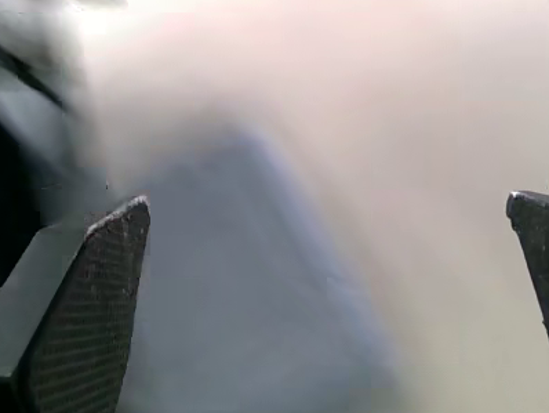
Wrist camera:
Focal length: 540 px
Input: Can you tell how far the spot at (6, 369) is from the camera?
Output: roughly 5.8 cm
Input: How far away from the viewer does the spot at (73, 232) sit?
Output: roughly 7.6 cm
Input: Find the distance between the spot at (73, 232) and the spot at (106, 307).
Output: roughly 1.2 cm
Input: For this image, determine the depth of the spot at (101, 394).
Output: roughly 7.7 cm
